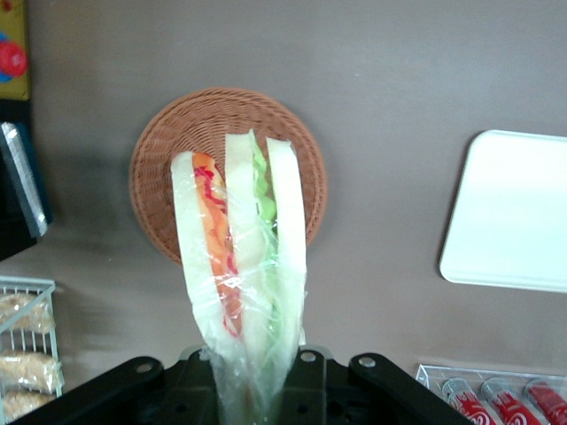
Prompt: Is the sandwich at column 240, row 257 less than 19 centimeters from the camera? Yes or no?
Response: yes

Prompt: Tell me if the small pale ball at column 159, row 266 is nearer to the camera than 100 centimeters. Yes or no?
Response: not in view

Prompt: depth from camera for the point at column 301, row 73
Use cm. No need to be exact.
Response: approx. 51 centimeters

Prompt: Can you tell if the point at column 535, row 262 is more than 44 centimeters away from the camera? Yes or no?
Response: yes

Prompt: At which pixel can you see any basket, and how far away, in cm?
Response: column 152, row 191, 54 centimeters

